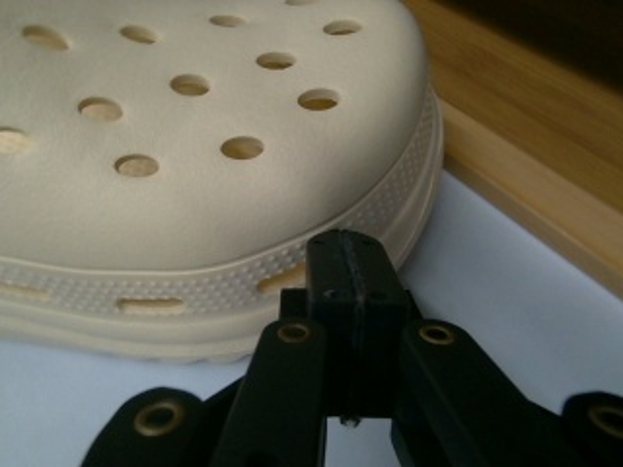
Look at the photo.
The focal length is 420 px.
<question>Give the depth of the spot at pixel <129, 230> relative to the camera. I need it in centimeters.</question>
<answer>About 9.1 cm.</answer>
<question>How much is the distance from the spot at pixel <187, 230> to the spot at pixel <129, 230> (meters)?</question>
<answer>About 0.013 m.</answer>
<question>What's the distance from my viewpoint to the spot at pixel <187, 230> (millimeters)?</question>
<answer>About 92 mm.</answer>
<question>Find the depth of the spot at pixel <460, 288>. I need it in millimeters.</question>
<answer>About 142 mm.</answer>
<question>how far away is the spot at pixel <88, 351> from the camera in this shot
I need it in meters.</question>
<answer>About 0.132 m.</answer>
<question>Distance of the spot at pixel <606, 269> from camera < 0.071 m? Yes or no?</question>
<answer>No.</answer>
